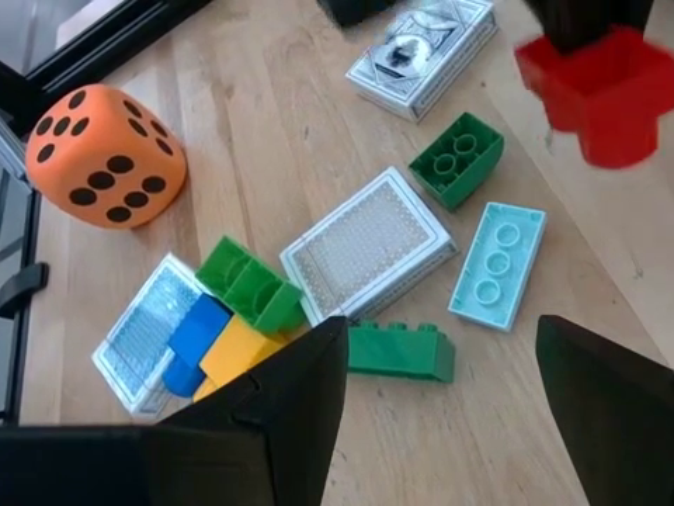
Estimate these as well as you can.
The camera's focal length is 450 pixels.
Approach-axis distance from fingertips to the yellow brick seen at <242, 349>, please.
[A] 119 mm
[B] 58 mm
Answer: A
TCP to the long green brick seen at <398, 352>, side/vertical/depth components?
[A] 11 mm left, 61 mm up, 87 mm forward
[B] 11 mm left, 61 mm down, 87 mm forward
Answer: B
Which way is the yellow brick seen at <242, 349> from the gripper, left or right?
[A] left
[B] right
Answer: A
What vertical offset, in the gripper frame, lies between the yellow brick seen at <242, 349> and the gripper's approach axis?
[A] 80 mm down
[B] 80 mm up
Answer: A
